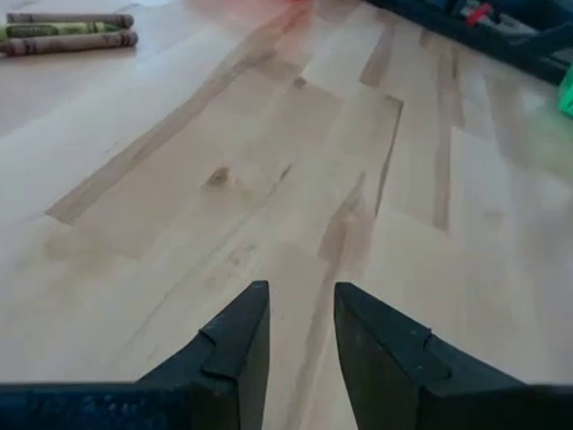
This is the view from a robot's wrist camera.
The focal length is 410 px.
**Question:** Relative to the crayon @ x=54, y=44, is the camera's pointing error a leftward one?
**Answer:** no

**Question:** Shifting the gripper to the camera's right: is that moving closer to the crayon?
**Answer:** no

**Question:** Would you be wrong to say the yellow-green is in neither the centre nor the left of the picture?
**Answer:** yes

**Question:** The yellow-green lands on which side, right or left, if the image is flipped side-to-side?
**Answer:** right

